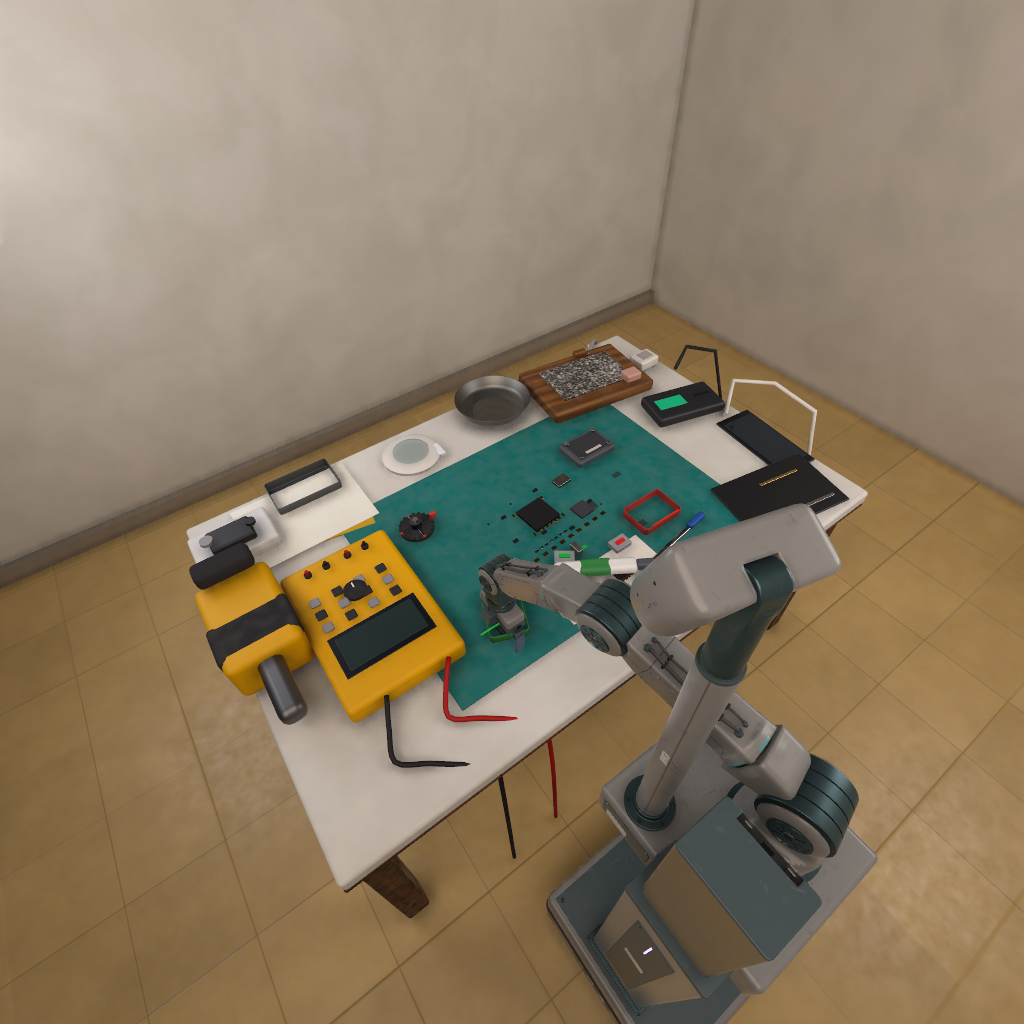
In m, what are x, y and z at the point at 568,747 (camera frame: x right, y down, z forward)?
(0.193, 0.806, 1.967)

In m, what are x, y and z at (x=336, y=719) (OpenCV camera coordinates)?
(-0.394, 0.466, 1.291)

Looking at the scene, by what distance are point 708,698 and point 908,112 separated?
9.267 ft

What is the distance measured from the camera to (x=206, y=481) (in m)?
2.783

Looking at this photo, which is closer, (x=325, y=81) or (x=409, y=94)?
(x=325, y=81)

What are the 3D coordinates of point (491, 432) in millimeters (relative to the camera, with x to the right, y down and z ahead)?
(-69, -267, 1929)

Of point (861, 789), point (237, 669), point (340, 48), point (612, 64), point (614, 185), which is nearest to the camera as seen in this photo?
point (237, 669)

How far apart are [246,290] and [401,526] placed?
1452mm

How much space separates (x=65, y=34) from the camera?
5.497ft

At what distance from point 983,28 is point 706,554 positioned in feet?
9.053

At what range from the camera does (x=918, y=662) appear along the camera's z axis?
213.0cm

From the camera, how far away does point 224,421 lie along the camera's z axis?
2677 millimetres

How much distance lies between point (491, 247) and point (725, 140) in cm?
133.9

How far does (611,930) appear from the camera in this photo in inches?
45.16

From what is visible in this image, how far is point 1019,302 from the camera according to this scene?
2.289 m

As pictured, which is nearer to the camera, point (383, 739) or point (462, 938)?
point (383, 739)

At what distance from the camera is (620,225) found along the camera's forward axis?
133.14 inches

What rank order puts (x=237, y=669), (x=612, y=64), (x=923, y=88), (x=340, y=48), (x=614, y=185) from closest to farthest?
(x=237, y=669) → (x=340, y=48) → (x=923, y=88) → (x=612, y=64) → (x=614, y=185)

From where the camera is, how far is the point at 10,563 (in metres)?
2.484

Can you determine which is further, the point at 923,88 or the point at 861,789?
the point at 923,88

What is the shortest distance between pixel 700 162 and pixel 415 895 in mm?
3597

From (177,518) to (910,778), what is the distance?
123.15 inches

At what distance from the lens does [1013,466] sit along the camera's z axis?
101.26 inches
